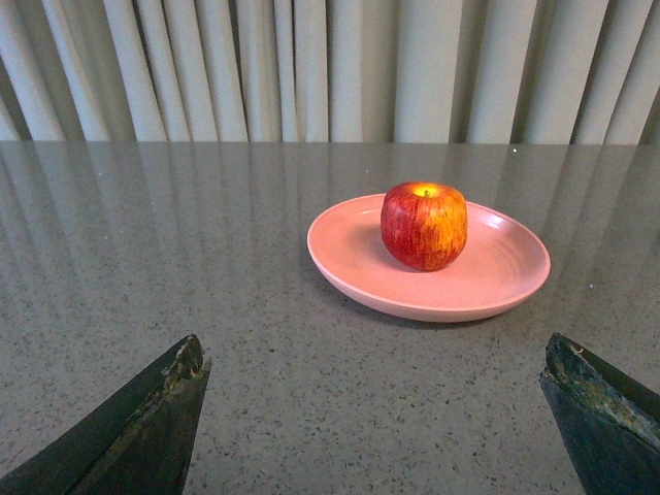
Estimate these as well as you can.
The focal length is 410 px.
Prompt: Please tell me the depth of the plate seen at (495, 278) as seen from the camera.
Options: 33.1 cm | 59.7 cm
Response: 33.1 cm

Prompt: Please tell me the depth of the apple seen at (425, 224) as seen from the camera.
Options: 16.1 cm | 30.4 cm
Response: 30.4 cm

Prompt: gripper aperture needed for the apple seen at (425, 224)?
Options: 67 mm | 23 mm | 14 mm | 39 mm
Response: 67 mm

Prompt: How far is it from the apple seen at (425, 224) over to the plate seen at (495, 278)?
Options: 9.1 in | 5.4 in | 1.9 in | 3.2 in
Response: 3.2 in

